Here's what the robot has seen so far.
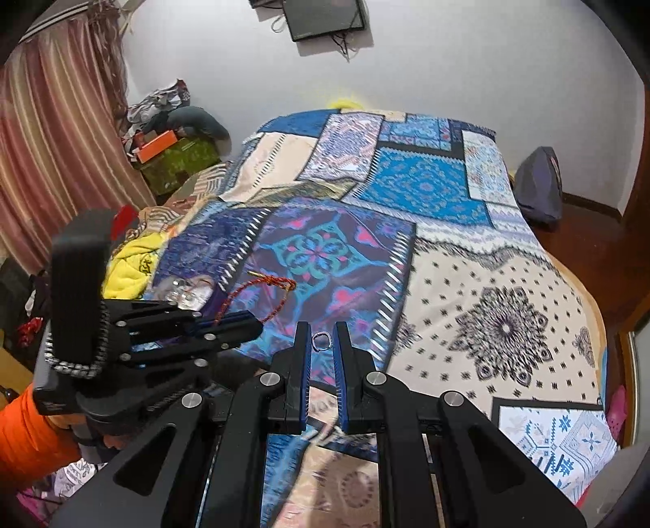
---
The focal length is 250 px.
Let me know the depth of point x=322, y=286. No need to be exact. 0.26 m
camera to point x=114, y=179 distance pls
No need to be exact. 1.31 m
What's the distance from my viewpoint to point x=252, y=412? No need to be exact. 0.06 m
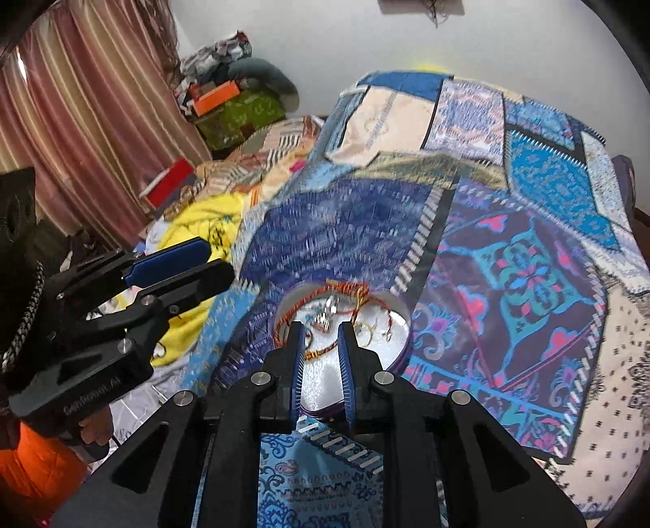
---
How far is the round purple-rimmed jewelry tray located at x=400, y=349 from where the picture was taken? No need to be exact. 0.15 m
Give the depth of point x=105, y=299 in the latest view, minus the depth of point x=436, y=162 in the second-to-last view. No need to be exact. -0.39 m
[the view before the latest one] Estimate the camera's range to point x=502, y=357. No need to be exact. 0.15 m
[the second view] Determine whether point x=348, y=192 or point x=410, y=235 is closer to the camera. point x=410, y=235
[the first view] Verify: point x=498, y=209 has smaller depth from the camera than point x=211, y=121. yes
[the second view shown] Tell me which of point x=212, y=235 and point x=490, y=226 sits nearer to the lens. point x=490, y=226
